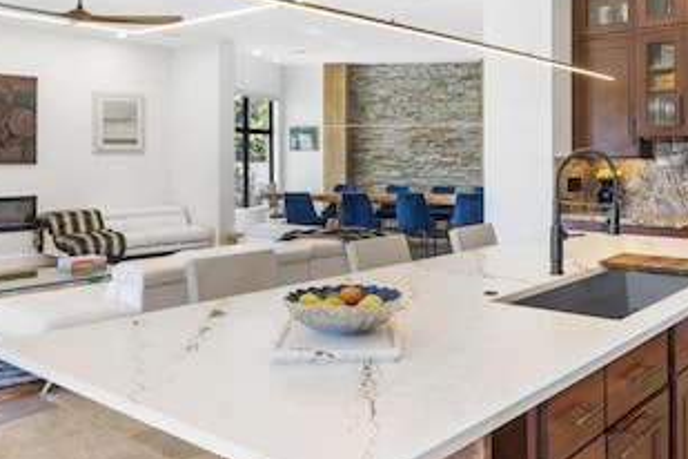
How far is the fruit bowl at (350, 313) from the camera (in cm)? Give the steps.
Endpoints: (284, 303), (400, 303)
Actual span ≈ 27.3 cm
Span in pixels = 400 - 284 = 116 px
Focal length ≈ 720 px
Depth = focal length * actual span / span in pixels = 720 * 27.3 / 116 = 169.4 cm
